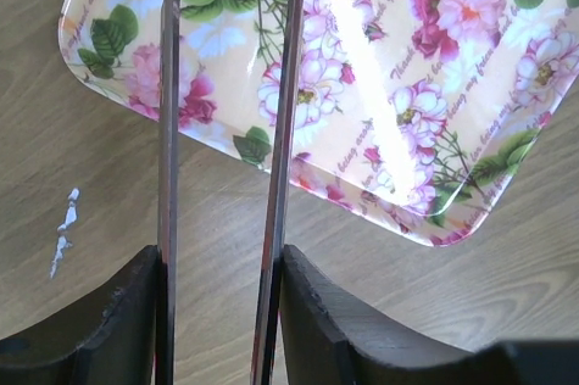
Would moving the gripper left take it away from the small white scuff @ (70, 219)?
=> No
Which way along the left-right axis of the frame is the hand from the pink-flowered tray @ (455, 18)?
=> Left
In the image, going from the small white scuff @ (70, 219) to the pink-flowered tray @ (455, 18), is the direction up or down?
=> Up
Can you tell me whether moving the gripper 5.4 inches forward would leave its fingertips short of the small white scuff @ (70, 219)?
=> No
